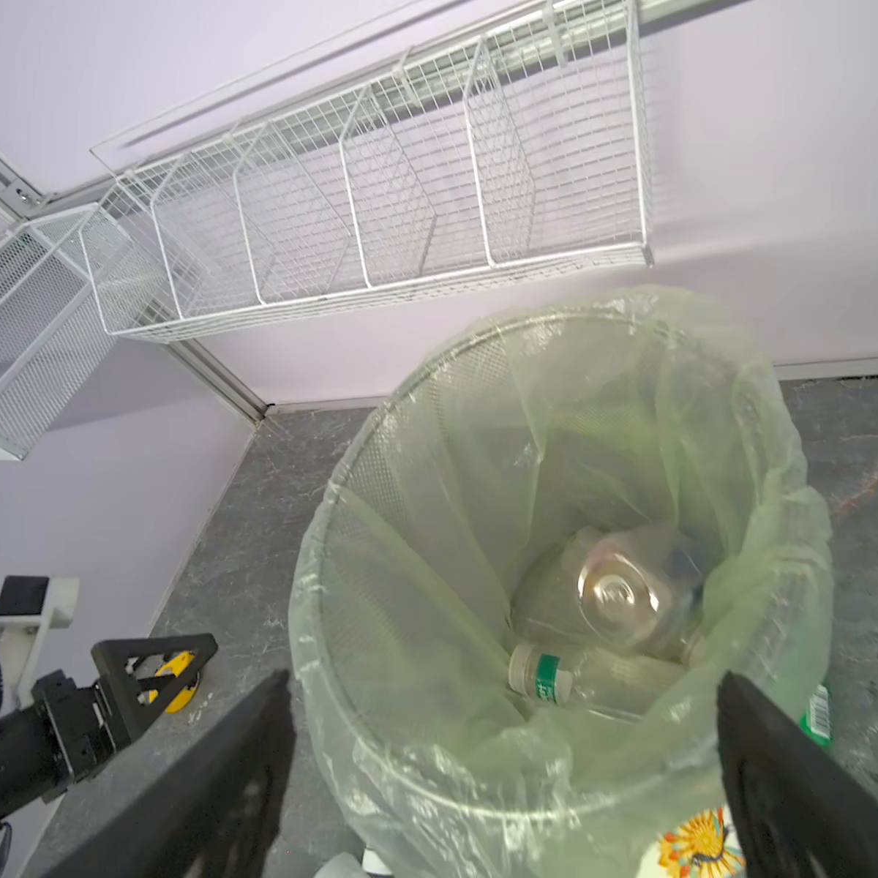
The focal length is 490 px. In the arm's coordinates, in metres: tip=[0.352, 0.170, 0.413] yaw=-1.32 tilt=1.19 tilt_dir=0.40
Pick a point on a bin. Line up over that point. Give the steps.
Bin: pixel (317, 547)
Going straight down, the gripper lands at: (613, 777)
Offset right in the image ≈ -0.157 m
Offset up in the image ≈ 0.112 m
Image right, in the arm's axes = (cos(yaw), sin(yaw)) = (cos(-1.32), sin(-1.32)) = (0.248, -0.969)
Image up, in the arm's axes = (-sin(yaw), cos(yaw)) = (0.969, 0.248)
Move = offset right * image right + offset up * image up = -0.157 * (0.248, -0.969) + 0.112 * (0.969, 0.248) = (0.070, 0.180) m
New position = tip + move = (0.352, 0.170) + (0.070, 0.180) = (0.422, 0.350) m
Length of the move = sqrt(0.070^2 + 0.180^2) = 0.193 m
Lined up before moving (within 0.02 m)? 0.193 >= 0.02, so no
